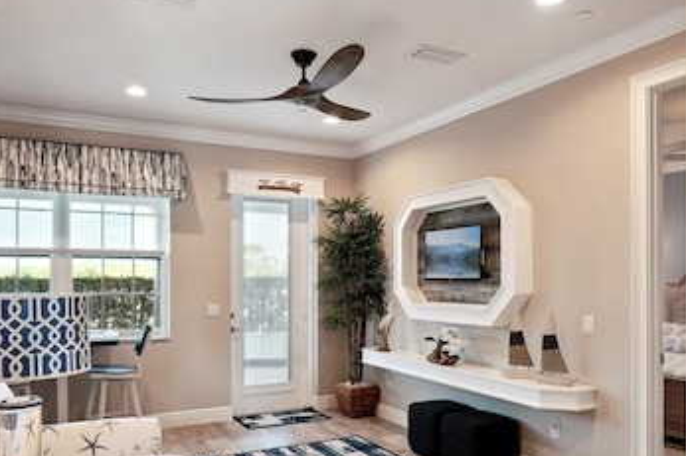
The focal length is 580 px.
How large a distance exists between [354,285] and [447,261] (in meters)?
1.29

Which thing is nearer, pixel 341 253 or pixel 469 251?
pixel 469 251

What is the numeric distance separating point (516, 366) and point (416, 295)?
1.32 m

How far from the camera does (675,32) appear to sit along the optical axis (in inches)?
124

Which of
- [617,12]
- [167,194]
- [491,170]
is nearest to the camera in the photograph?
[617,12]

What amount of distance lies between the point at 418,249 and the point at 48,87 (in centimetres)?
315

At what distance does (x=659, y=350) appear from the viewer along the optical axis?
3196 millimetres

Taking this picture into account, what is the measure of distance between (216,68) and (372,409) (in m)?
3.43

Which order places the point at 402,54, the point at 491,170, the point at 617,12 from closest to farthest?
1. the point at 617,12
2. the point at 402,54
3. the point at 491,170

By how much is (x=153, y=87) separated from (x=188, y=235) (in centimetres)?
150

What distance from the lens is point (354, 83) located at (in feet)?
13.8

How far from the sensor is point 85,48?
357 centimetres

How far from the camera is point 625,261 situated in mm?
3339

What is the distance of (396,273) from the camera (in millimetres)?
5129

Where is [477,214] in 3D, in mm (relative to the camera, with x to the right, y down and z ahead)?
(1007, -93, 4383)

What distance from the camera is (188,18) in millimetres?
3181

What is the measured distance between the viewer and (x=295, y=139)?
5.77 meters

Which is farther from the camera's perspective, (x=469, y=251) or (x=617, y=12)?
(x=469, y=251)

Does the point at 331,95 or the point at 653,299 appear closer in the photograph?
the point at 653,299

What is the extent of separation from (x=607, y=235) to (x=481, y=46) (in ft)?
4.46

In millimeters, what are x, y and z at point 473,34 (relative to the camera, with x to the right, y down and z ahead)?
(741, -1092, 3395)

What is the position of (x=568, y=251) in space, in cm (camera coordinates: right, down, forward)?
(144, 16, 371)

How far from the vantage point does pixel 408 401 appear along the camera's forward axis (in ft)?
16.8
